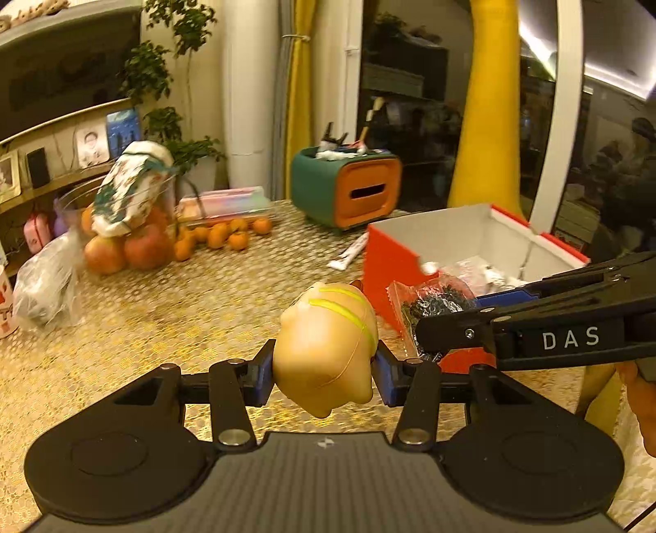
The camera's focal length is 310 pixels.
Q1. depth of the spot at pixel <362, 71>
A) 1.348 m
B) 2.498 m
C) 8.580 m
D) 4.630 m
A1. A

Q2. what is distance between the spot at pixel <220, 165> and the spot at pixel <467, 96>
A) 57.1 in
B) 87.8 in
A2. A

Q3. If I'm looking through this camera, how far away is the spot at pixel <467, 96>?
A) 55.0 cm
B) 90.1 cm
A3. A

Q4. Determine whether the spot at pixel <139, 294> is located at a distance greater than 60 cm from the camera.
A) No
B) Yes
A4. A

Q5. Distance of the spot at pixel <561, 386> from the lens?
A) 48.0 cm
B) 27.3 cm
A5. B

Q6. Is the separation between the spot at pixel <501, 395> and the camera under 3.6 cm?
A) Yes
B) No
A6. B

